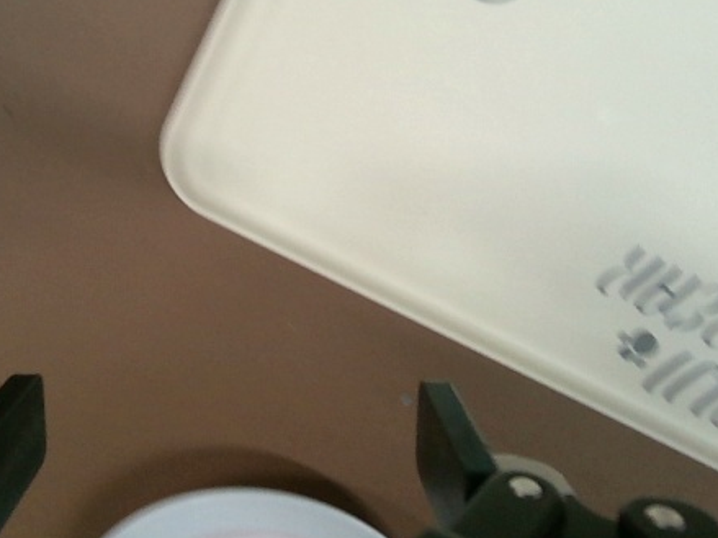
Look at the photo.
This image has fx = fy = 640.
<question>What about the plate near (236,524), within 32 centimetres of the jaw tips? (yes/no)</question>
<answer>yes</answer>
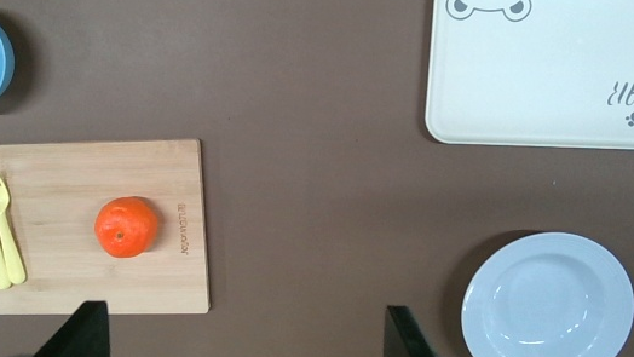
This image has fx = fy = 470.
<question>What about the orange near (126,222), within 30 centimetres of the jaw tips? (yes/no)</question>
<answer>no</answer>
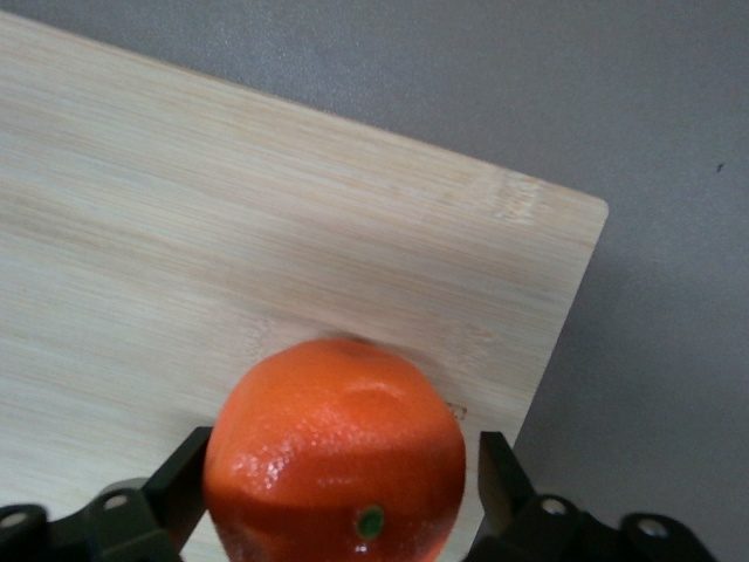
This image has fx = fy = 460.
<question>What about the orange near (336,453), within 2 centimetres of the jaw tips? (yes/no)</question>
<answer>no</answer>
